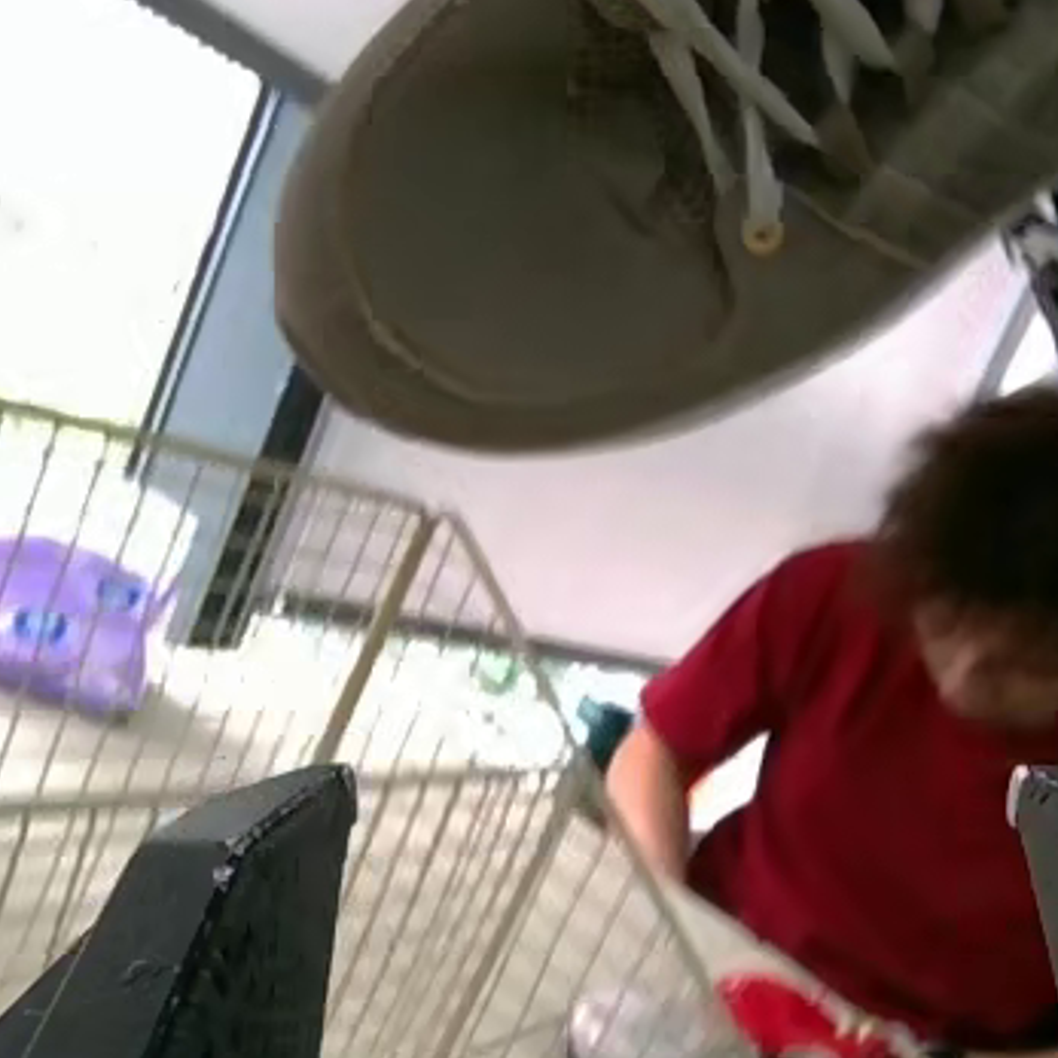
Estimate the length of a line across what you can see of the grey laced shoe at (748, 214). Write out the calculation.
Actual size ~ 14.2 cm
Edge pixels: (282, 214), (1013, 214)
Apparent size = 1013 - 282 = 731 px
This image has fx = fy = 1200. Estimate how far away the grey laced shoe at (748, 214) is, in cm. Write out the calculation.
Depth = focal length * actual size / apparent size = 1200 * 14.2 / 731 = 23.3 cm
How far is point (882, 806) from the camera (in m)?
0.995
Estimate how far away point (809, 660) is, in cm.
105.7
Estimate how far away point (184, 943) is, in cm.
6.8
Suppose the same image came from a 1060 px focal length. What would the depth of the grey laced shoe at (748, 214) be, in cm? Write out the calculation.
Depth = focal length * actual size / apparent size = 1060 * 14.2 / 731 = 20.6 cm
